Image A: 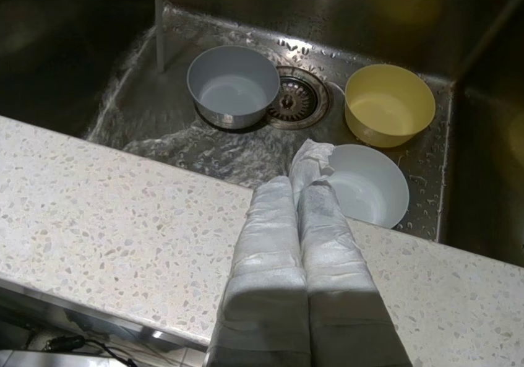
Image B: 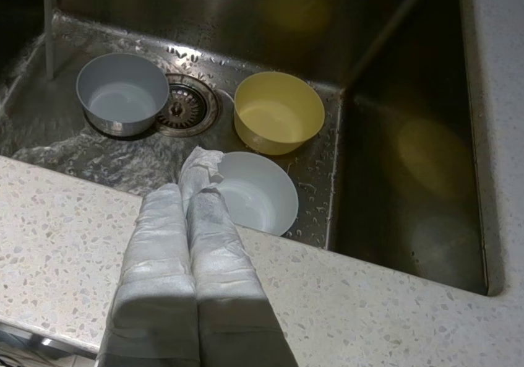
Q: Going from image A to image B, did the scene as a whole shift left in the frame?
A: Yes.
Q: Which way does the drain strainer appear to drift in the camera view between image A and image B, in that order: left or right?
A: Left.
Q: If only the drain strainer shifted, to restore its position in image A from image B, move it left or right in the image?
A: Right.
